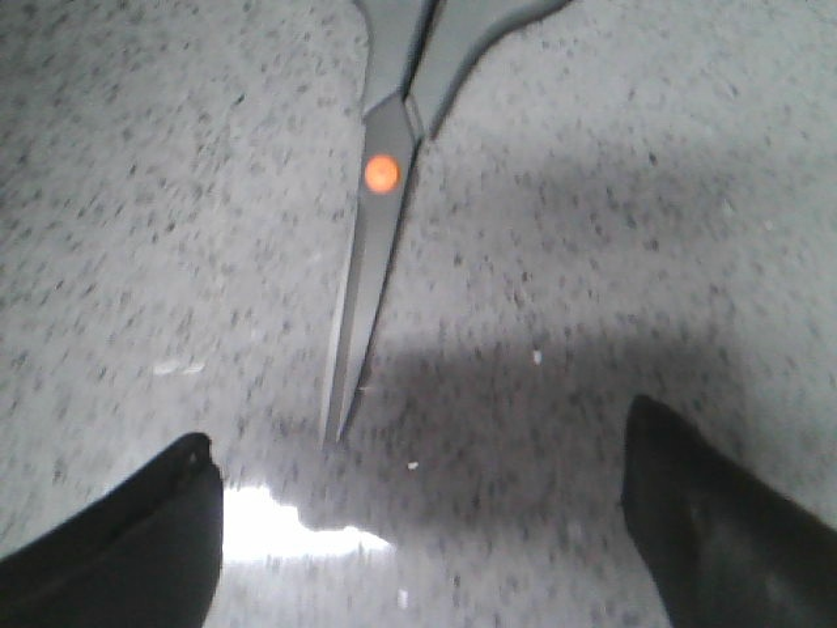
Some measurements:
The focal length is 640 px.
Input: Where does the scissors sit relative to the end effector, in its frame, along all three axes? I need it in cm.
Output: 0.0 centimetres to the left / 7.5 centimetres up / 12.1 centimetres forward
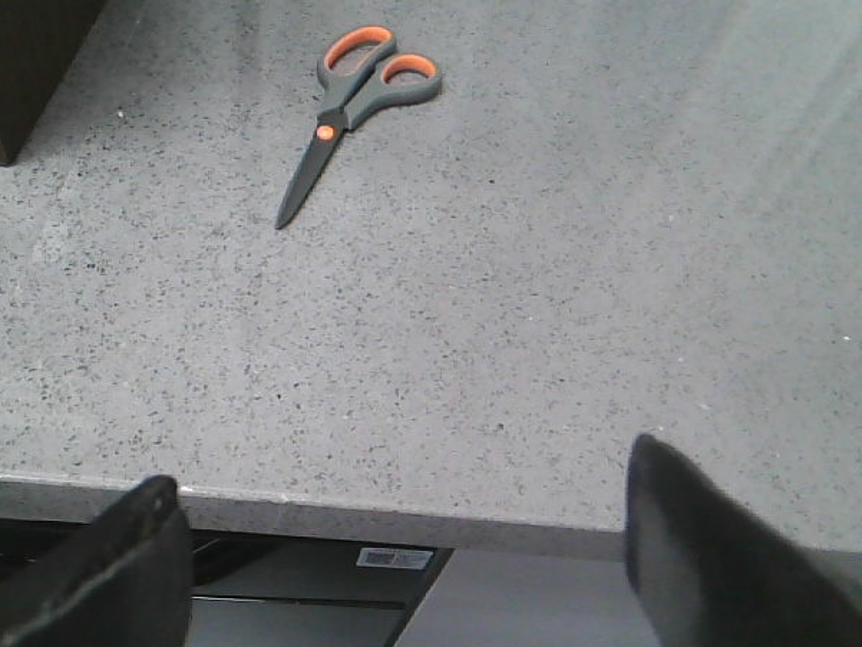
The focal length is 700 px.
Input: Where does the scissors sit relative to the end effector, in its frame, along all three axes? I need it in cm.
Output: 3.3 centimetres to the left / 5.2 centimetres up / 37.8 centimetres forward
